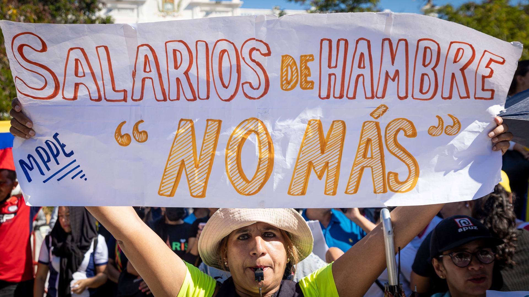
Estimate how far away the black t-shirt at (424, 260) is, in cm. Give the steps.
Edges: (427, 234), (444, 292)
Actual size: about 36.8 cm
Apparent size = sqrt((444 - 427)^2 + (292 - 234)^2) = 60 px
Focal length: about 440 px
Depth = focal length * actual size / apparent size = 440 * 36.8 / 60 = 269.9 cm
